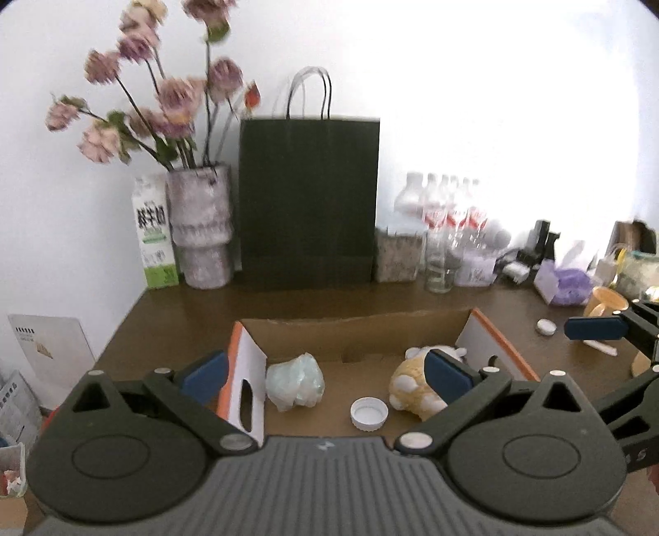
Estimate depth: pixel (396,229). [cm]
59.4

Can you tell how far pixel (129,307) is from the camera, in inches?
28.2

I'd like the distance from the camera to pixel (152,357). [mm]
403

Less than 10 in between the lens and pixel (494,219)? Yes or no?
No.

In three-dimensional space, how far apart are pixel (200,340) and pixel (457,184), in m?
0.629

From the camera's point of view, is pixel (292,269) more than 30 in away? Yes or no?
No.

